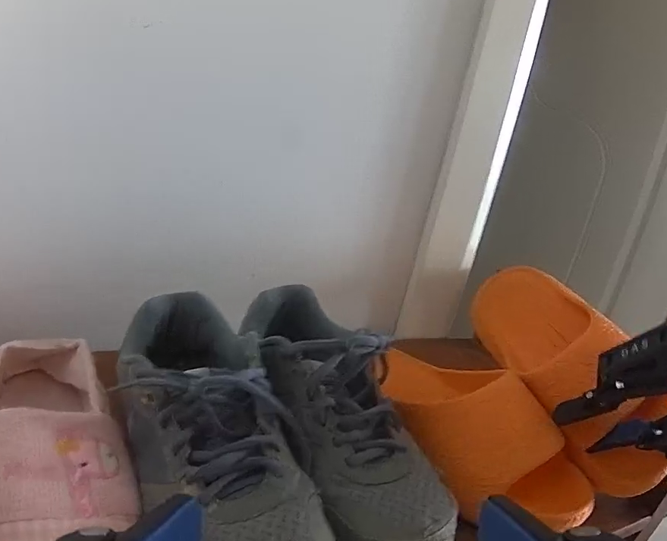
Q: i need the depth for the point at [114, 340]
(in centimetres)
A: 48.3 cm.
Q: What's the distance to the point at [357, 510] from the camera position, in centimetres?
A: 28.9 cm.
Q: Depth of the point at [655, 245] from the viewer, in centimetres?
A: 122.9 cm.
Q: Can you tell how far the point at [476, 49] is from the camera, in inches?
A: 21.2 in.
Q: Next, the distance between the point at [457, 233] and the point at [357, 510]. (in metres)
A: 0.367 m.
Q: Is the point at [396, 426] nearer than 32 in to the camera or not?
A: Yes.
